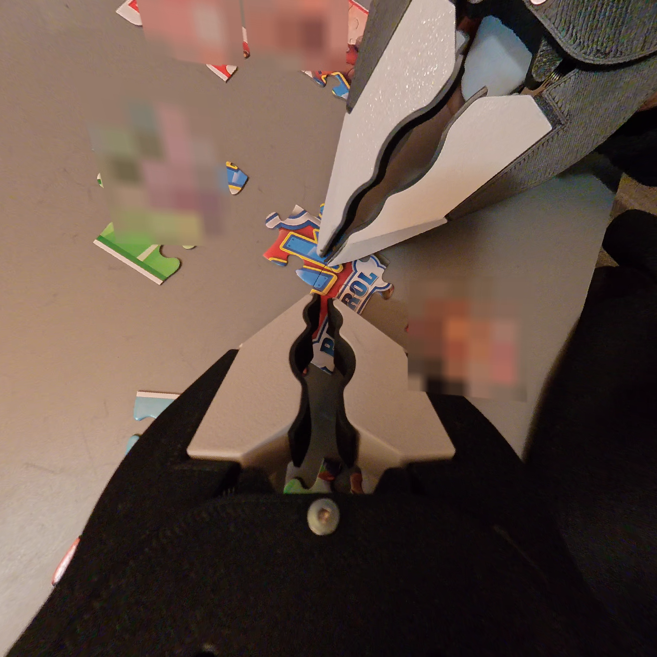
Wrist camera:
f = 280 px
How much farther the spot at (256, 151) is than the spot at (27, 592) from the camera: 5.2 cm.
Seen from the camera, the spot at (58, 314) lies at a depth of 12.6 cm.
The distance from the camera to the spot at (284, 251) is 15.5 cm.
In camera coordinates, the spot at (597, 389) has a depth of 16.4 cm.
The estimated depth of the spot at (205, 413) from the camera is 7.4 cm.
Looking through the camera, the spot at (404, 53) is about 9.5 cm away.
